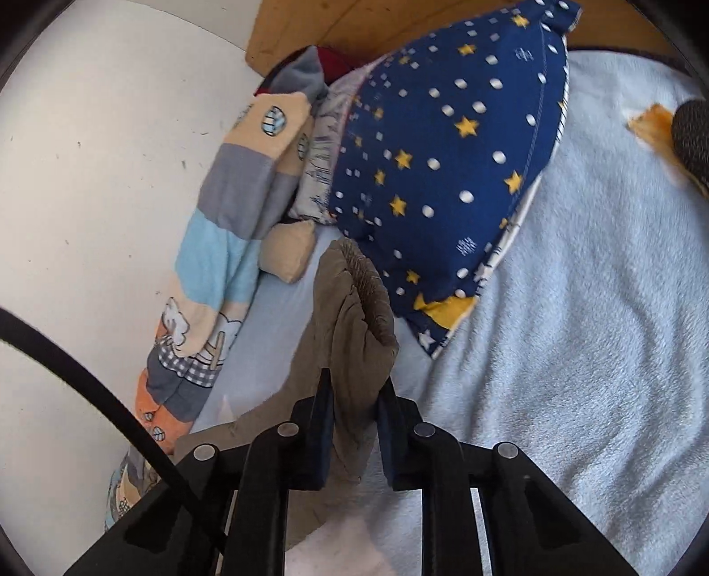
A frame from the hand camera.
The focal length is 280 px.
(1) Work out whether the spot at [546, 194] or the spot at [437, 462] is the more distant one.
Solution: the spot at [546, 194]
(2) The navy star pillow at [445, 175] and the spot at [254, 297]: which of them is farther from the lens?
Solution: The spot at [254, 297], by depth.
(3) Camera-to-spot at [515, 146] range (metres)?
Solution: About 0.140 metres from the camera.
